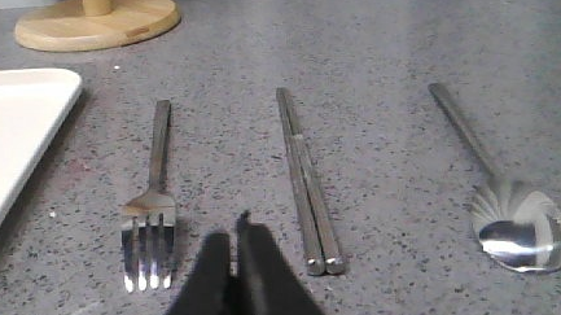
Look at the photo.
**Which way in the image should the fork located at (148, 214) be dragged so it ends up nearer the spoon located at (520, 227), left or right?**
right

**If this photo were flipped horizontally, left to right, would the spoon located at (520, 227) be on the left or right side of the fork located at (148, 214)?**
left

